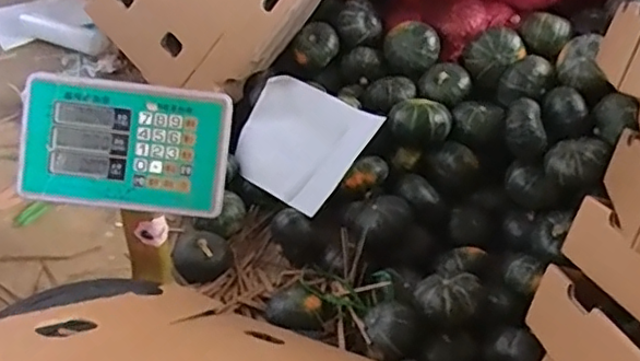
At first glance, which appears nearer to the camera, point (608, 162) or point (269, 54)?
point (608, 162)

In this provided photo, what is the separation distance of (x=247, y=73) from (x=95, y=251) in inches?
17.00

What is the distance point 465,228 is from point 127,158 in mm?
584

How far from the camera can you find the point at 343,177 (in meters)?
1.055

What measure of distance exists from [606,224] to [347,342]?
38.3 centimetres

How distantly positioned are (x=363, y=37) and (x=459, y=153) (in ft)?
1.032

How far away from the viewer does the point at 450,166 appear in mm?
1108

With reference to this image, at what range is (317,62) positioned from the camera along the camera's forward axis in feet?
4.093

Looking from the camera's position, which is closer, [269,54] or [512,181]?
[512,181]

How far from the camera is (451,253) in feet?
3.352

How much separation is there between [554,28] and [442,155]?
0.993 feet

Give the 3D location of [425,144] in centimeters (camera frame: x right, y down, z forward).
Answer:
(18.0, -6.1, 110.7)

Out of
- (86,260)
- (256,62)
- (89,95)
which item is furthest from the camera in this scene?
(256,62)

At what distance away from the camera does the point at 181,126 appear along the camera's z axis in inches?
30.96

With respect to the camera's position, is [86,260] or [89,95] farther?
[86,260]

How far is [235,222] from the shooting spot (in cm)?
111.5

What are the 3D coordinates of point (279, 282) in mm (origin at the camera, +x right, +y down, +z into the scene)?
(-67, 167, 1057)

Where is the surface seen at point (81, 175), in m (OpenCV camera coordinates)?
(-0.287, -0.006, 0.779)

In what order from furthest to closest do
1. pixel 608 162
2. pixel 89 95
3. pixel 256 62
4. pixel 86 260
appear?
pixel 256 62 > pixel 86 260 > pixel 608 162 > pixel 89 95

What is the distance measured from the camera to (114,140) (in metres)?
0.778

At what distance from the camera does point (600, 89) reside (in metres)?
1.066

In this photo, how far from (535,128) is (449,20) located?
28.1 centimetres

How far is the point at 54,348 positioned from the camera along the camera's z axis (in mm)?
560
